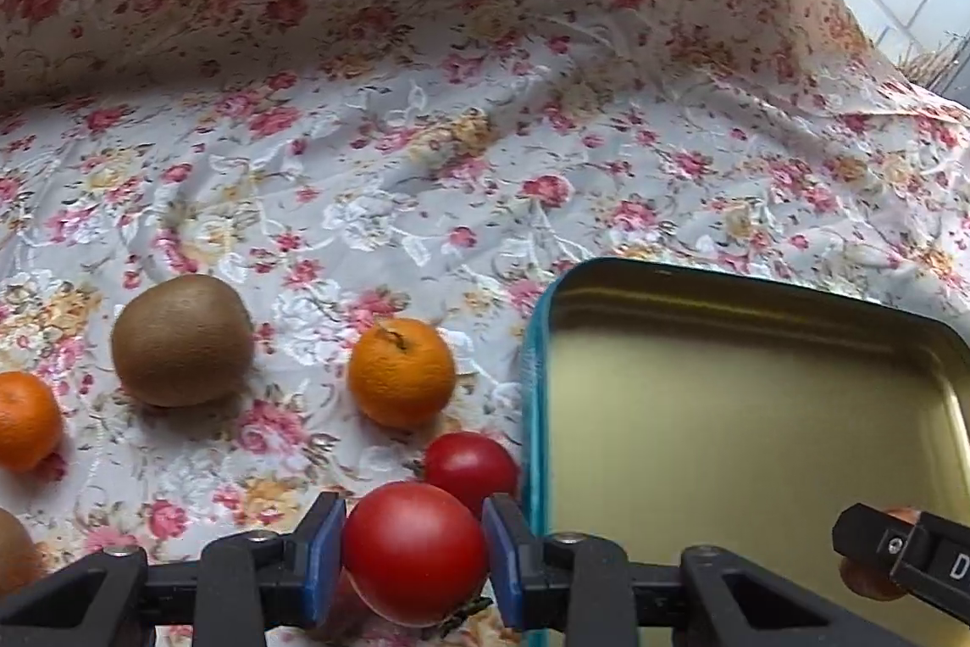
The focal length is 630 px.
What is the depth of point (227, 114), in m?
0.331
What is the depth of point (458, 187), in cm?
32.6
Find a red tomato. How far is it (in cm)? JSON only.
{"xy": [415, 555], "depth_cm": 12.6}
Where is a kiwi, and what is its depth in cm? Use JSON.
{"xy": [185, 337], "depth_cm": 22.0}
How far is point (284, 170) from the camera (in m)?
0.314
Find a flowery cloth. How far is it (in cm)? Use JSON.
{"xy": [359, 65], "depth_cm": 34.9}
